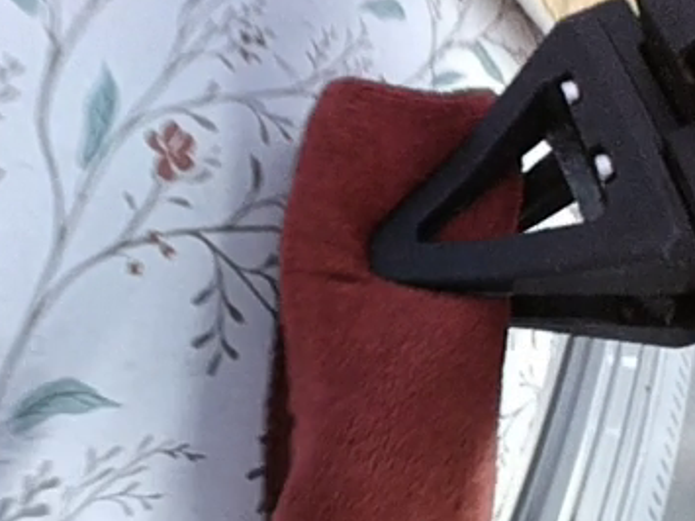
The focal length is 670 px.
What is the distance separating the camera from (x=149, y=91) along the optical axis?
0.167 metres

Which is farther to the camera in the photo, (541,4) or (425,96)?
(541,4)

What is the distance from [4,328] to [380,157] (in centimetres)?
9.7

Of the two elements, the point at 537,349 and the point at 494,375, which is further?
the point at 537,349

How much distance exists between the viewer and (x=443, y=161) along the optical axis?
16.4 centimetres

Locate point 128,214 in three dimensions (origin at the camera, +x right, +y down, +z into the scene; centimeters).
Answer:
(-5.4, -1.1, 15.8)

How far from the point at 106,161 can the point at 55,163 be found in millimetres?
14

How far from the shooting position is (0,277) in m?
0.133

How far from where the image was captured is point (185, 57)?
17.6 centimetres

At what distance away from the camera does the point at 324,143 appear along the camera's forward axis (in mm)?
168

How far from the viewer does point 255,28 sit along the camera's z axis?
0.644 feet

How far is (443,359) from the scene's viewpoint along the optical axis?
0.148 metres

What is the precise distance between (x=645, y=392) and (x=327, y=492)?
0.283 metres

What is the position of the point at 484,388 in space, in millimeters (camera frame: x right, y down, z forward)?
(32, 30, 152)

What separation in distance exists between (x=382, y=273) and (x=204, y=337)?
0.050 metres

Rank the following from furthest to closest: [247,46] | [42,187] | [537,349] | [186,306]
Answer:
[537,349], [247,46], [186,306], [42,187]

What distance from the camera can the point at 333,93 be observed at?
0.562 ft

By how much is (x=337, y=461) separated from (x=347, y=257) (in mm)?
48

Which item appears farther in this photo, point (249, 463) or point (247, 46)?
point (247, 46)

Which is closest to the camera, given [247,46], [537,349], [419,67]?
[247,46]

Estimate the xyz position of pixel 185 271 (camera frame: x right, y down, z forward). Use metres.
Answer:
(-0.042, 0.003, 0.167)

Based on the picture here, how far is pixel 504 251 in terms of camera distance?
14.2 cm
